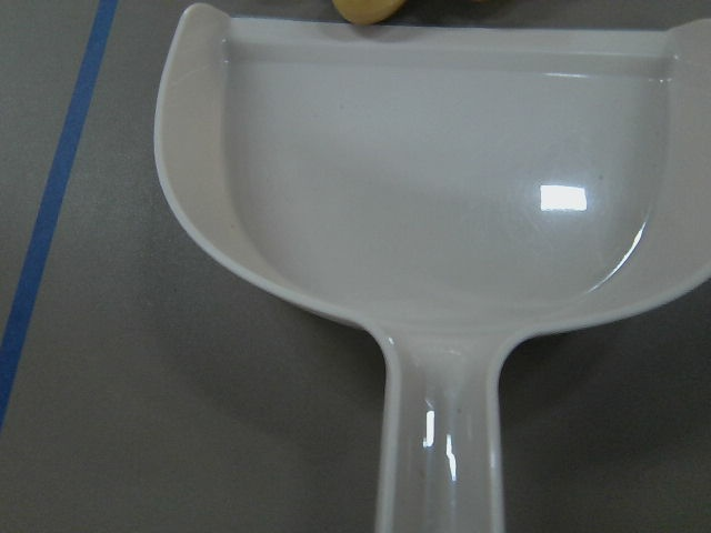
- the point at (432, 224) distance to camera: 0.224 m.
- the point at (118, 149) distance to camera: 0.246 m.
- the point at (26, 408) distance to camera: 0.212 m.
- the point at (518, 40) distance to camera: 0.246 m.
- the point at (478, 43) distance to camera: 0.247 m.
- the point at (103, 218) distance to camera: 0.236 m.
